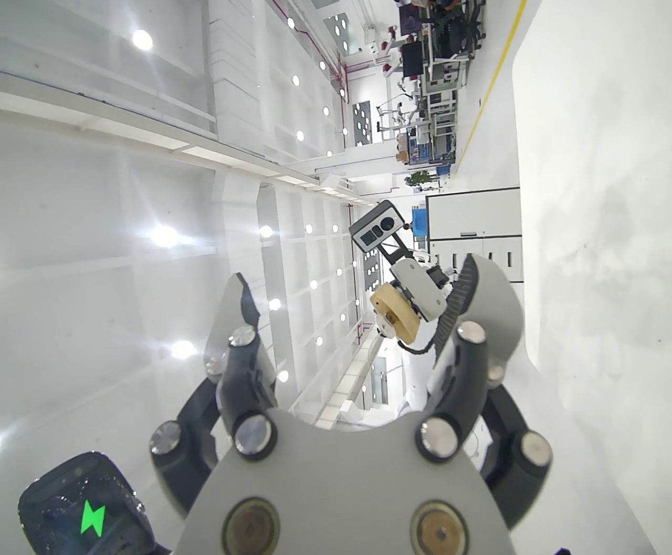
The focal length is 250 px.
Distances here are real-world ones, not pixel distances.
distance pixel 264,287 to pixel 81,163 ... 289 centimetres
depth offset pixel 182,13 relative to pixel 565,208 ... 265 centimetres
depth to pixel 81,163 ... 222 centimetres
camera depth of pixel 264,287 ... 446 centimetres
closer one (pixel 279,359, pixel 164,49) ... pixel 164,49
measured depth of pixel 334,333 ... 657 centimetres
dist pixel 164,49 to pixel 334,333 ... 614 centimetres
